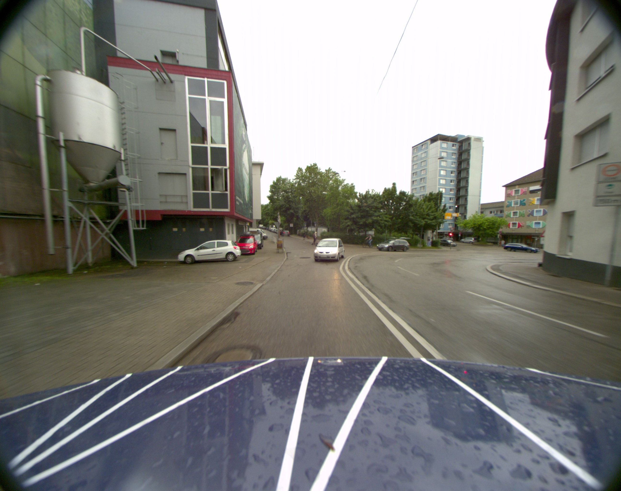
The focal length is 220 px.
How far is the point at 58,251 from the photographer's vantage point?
37.6 ft

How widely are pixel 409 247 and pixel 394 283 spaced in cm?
2176

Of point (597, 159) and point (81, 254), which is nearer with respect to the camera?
point (597, 159)

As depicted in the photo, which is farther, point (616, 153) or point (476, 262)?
point (476, 262)

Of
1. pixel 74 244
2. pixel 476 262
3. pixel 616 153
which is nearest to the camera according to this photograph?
pixel 616 153

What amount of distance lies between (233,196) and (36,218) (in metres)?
9.60

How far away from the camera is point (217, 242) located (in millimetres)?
14948

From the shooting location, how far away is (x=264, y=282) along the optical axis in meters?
8.88

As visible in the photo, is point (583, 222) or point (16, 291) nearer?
point (16, 291)

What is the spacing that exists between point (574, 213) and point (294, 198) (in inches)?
2232

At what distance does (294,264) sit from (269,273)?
349 centimetres

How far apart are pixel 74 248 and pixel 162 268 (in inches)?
185

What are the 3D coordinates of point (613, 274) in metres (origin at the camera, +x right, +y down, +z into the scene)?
(9.99, 0.89, 7.22)

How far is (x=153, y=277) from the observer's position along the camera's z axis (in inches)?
399

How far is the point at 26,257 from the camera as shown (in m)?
10.0

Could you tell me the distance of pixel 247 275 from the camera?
33.8 ft

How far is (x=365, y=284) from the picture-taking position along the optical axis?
7.80m

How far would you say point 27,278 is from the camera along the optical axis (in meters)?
9.95

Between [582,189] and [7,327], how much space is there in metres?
17.5

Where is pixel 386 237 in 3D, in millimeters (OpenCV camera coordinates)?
(12404, -1667, 36315)

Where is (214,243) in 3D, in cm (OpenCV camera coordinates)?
(-659, -31, 1479)

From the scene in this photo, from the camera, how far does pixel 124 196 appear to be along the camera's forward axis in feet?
38.8

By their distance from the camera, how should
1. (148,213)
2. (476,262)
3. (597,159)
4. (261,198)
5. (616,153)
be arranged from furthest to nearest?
(261,198) > (476,262) > (148,213) > (597,159) > (616,153)
